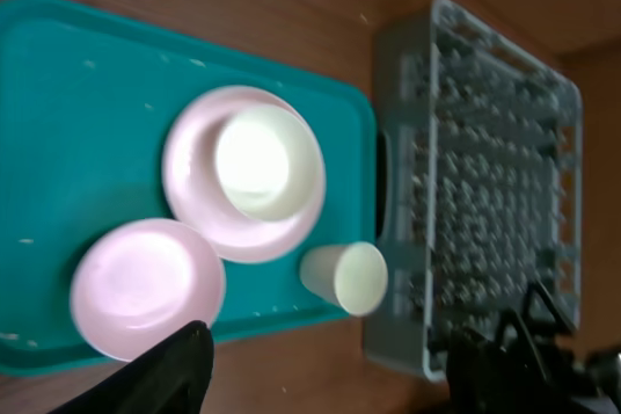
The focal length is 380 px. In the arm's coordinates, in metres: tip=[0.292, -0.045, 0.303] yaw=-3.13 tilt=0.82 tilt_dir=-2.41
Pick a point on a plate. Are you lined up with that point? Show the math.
Plate: at (191, 173)
Where the gripper would land if it went straight down: (116, 254)
Offset right in the image: about 0.064 m
Offset up in the image: about 0.078 m
Image right, in the arm's axes = (cos(yaw), sin(yaw)) = (cos(-3.13), sin(-3.13)) = (-1.000, -0.012)
Image up, in the arm's axes = (-sin(yaw), cos(yaw)) = (0.012, -1.000)
Move = offset right * image right + offset up * image up = 0.064 * (-1.000, -0.012) + 0.078 * (0.012, -1.000) = (-0.063, -0.079) m
Target = tip + move = (0.292, -0.045) + (-0.063, -0.079) = (0.229, -0.124) m
Length of the move = sqrt((-0.063)^2 + (-0.079)^2) = 0.101 m
Lined up (within 0.02 m)? 0.101 >= 0.02, so no
